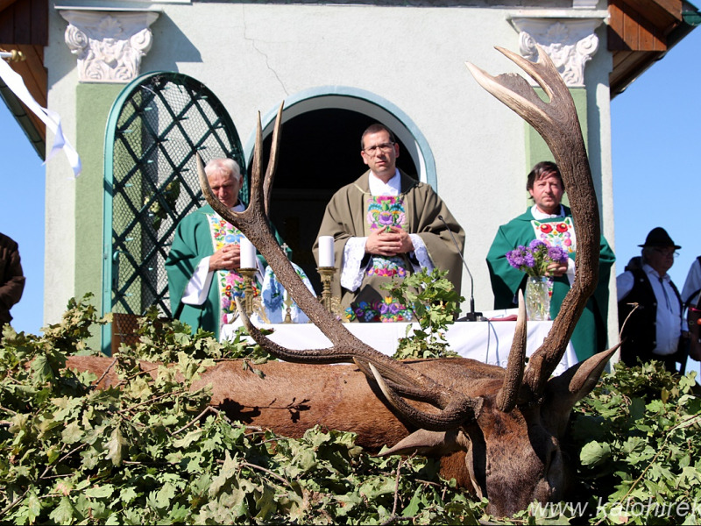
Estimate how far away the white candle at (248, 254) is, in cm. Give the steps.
Edge pixels: (244, 236), (244, 269)
True size ≈ 18.4 cm
Size in the image = 269 - 236 = 33 px
Focal length ≈ 980 px
Distance from the camera = focal length · true size / size in the image = 980 · 18.4 / 33 = 546.4 cm
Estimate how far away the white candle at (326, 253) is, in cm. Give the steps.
Edge pixels: (325, 235), (326, 267)
True size ≈ 18.0 cm
Size in the image = √((326 - 325)² + (267 - 235)²) = 32 px
Distance from the camera = focal length · true size / size in the image = 980 · 18.0 / 32 = 551.2 cm
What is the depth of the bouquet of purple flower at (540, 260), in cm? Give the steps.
Edge pixels: (509, 251), (565, 271)
True size ≈ 34.3 cm
Size in the image = √((565 - 509)² + (271 - 251)²) = 59 px
Distance from the camera = focal length · true size / size in the image = 980 · 34.3 / 59 = 569.7 cm
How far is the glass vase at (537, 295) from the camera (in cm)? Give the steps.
Edge pixels: (536, 277), (537, 321)
True size ≈ 25.1 cm
Size in the image = √((537 - 536)² + (321 - 277)²) = 44 px
Distance from the camera = focal length · true size / size in the image = 980 · 25.1 / 44 = 559.0 cm
